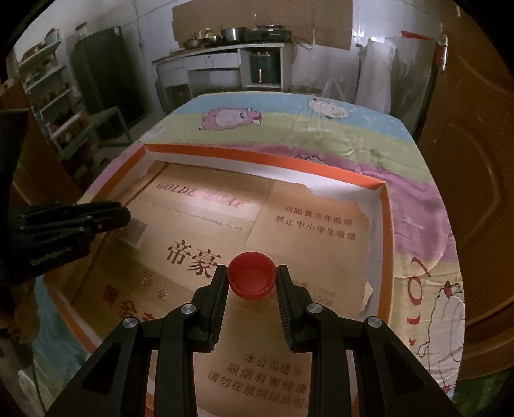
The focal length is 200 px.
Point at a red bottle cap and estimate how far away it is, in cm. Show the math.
Position in the image: (251, 275)
Edge pixels: (252, 251), (252, 300)
Apparent size = 300 - 251 = 49 px
True size ≈ 3.0 cm
Distance from the camera = focal length · true size / apparent size = 200 · 3.0 / 49 = 12.2 cm
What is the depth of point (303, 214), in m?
0.177
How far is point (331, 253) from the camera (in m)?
0.150
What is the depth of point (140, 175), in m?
0.237
